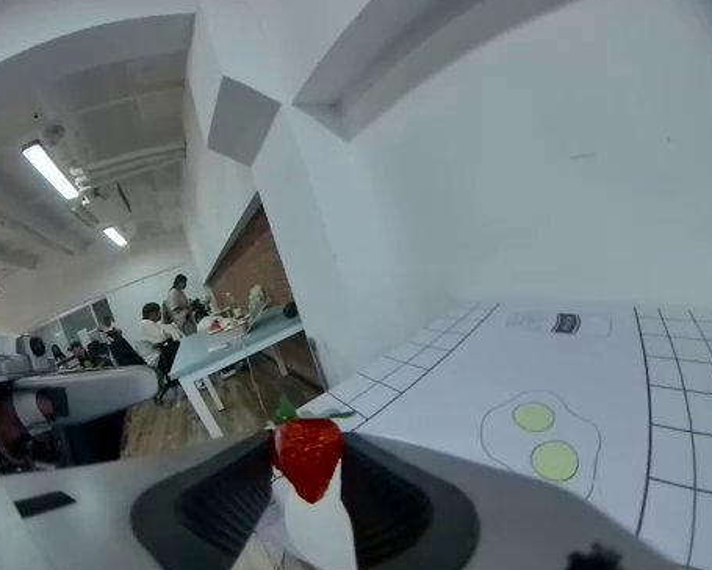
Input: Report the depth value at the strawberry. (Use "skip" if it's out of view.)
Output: 8.5 cm.
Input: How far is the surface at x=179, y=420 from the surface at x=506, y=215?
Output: 276.1 cm.
